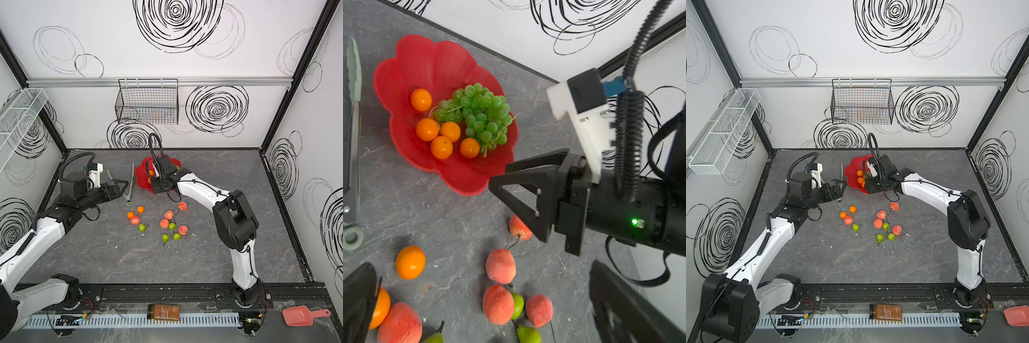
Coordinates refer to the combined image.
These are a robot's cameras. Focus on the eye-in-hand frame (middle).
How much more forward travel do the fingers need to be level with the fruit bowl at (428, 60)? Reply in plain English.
0.339 metres or so.
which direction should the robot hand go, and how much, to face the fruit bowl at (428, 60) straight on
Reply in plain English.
0.088 metres left and 0.028 metres up.
